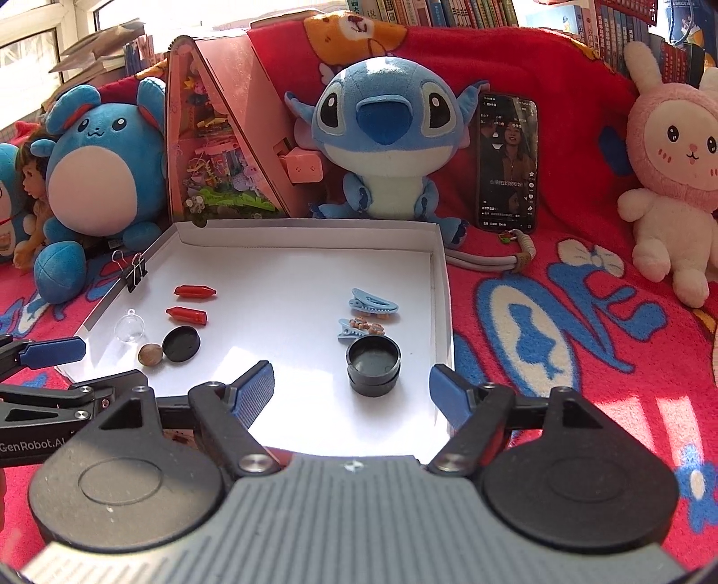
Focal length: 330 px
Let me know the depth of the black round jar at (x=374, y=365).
About 21.5 cm from the camera.

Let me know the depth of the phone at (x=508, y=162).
About 33.7 cm from the camera.

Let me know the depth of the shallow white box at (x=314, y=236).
About 33.4 cm from the camera.

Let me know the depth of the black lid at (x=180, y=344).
About 24.6 cm from the camera.

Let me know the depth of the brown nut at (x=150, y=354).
About 22.5 cm from the camera.

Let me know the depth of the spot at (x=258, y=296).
About 29.2 cm from the camera.

